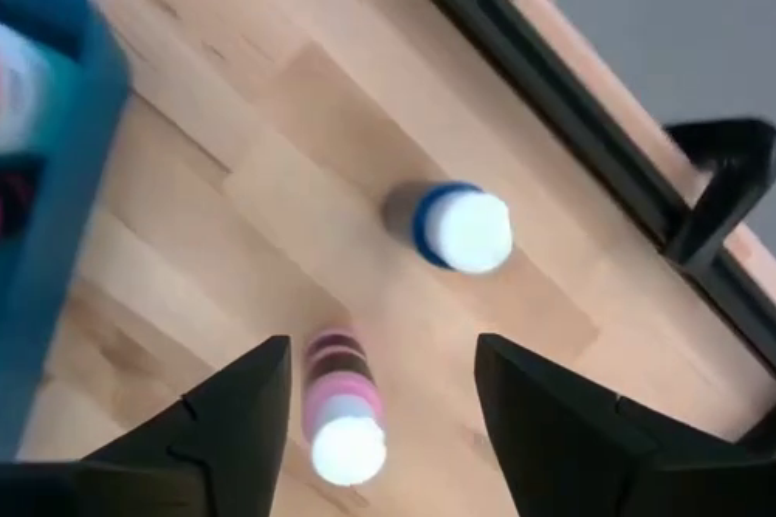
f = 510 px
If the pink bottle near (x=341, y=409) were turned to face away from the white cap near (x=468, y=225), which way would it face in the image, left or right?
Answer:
left
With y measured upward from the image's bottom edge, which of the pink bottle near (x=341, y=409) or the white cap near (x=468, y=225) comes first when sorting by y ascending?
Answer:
the pink bottle
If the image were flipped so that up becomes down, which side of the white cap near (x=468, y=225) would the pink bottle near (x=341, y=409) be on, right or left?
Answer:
left
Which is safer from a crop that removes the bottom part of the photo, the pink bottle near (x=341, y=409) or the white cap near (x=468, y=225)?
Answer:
the white cap
